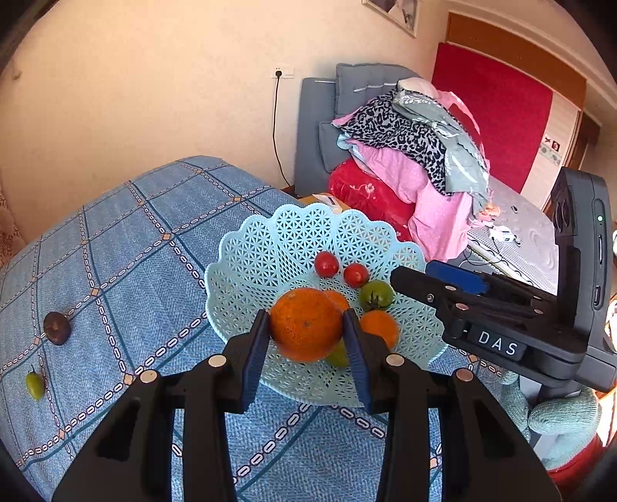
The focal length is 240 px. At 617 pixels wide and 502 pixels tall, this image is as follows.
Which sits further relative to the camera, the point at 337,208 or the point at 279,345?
the point at 337,208

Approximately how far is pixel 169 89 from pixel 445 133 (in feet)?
4.371

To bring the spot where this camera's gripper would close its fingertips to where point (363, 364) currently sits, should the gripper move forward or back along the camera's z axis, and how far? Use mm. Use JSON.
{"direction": "back", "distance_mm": 52}

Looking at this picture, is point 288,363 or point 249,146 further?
point 249,146

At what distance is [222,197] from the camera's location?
1.163 ft

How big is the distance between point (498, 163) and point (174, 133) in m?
3.467

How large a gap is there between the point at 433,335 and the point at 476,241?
45.19 inches

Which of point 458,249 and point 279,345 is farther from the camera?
point 458,249

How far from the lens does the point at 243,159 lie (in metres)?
1.282

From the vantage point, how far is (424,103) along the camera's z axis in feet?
3.484

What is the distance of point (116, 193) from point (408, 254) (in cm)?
53.1

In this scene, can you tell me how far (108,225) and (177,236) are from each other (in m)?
0.159

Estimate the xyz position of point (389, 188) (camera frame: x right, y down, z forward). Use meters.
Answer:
(0.464, -0.372, 1.232)

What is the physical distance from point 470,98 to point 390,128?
2.343 m

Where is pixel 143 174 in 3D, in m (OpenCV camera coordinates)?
(-0.360, -0.177, 0.413)

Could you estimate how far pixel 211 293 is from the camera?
16.8cm

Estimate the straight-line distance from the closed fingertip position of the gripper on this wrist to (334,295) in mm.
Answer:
72

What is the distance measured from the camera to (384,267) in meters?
0.259

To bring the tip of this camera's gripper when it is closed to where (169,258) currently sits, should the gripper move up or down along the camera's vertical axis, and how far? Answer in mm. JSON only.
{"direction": "up", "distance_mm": 31}

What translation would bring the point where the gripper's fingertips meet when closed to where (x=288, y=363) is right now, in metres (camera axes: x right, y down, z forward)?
(-0.013, 0.047, 0.035)

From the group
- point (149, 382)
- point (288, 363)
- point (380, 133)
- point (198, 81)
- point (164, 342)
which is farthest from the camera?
point (380, 133)

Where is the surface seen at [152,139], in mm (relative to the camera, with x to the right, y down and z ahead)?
(-700, -522, 818)

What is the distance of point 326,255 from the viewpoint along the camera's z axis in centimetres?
25.3

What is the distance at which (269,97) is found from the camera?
113.2 cm

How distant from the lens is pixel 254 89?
103.3 centimetres

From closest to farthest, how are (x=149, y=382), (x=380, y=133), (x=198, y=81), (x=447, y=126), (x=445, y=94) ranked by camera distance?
(x=149, y=382) < (x=198, y=81) < (x=447, y=126) < (x=380, y=133) < (x=445, y=94)

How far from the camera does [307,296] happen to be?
4.59 inches
